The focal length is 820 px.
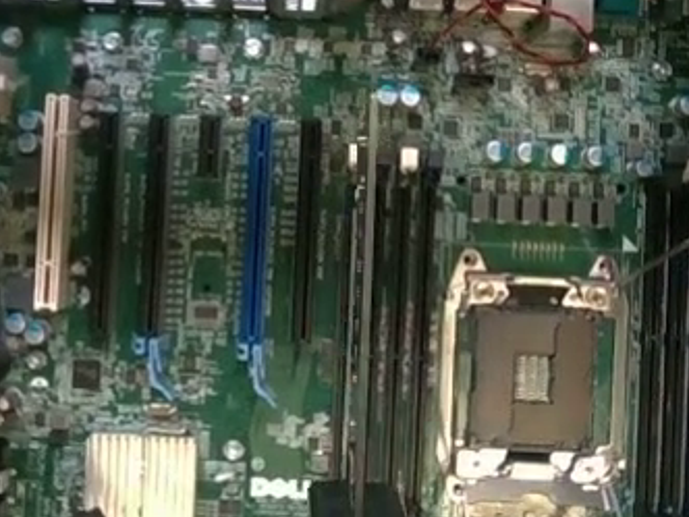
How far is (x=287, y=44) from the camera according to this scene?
33.5 cm

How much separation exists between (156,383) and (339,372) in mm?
75

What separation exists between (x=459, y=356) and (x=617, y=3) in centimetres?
16.0

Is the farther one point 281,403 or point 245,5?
point 281,403

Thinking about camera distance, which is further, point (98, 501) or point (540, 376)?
point (540, 376)

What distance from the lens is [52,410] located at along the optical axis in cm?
33.4

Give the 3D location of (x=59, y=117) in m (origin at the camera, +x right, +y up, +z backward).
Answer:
(-0.113, 0.056, -0.315)

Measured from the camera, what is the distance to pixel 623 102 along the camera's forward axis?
34.7 cm

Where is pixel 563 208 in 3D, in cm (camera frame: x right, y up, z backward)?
(8.9, 2.1, -34.0)

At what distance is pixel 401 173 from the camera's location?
33.6 centimetres

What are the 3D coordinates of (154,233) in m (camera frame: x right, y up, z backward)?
(-0.076, 0.010, -0.325)

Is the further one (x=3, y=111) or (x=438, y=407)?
(x=438, y=407)

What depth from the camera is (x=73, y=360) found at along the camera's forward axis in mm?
334

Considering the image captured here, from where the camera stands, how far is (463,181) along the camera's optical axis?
0.343 m

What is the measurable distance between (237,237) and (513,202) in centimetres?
11.4

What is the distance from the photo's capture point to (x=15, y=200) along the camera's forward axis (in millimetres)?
328

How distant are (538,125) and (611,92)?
0.111 ft

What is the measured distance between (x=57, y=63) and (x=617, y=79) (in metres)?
0.234

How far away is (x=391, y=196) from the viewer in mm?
337

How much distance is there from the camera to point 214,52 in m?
0.331

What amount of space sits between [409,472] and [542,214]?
11.9cm
